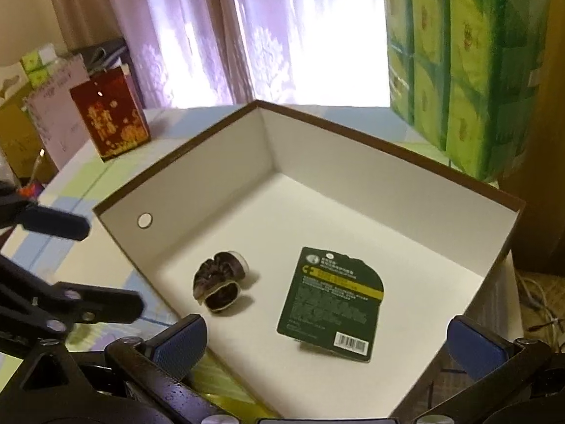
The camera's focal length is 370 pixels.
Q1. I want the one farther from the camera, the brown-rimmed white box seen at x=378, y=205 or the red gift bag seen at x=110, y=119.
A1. red gift bag

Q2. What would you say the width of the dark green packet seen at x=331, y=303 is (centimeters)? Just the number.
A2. 8.9

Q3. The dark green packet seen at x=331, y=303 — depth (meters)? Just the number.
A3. 0.336

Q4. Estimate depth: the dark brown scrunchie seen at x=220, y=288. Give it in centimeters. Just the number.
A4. 35.3

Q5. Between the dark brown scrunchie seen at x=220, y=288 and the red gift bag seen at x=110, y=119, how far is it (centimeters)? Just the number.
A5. 41.9

